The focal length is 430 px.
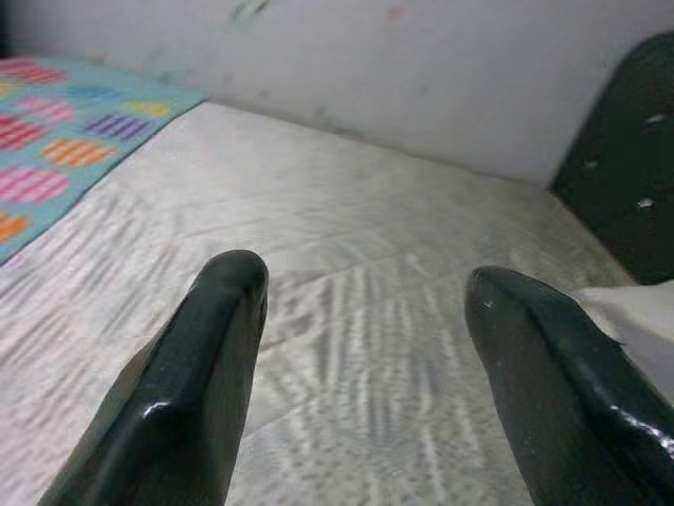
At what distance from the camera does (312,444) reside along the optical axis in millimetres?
488

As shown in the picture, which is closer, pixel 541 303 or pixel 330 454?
pixel 541 303

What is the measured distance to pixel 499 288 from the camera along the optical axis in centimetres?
8.8

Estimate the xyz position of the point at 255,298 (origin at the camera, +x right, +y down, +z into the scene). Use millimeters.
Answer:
(-18, 10, 89)

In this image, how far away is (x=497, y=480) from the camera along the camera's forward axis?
51.2cm

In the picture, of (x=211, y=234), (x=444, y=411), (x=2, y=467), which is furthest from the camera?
(x=211, y=234)

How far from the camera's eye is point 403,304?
29.51 inches

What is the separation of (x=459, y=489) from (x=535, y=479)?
0.49 m

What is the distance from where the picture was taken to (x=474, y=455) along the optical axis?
53.2 centimetres

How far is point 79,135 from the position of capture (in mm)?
954

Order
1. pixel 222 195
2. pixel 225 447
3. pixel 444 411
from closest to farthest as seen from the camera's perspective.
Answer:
pixel 225 447, pixel 444 411, pixel 222 195

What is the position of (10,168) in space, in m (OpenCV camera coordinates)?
(-0.618, -0.157, 0.792)

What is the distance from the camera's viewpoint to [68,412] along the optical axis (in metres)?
0.45

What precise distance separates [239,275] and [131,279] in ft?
2.04

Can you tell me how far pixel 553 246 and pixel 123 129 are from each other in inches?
44.60

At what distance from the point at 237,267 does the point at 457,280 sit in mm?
813

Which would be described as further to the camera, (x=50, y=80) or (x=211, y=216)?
(x=50, y=80)

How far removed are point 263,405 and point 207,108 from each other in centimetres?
107.0

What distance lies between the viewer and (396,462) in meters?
0.50

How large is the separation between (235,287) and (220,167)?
99.0cm

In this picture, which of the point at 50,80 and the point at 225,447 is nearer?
the point at 225,447

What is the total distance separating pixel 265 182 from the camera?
100.1cm

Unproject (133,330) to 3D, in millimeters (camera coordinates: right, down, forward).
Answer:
(-273, 102, 556)
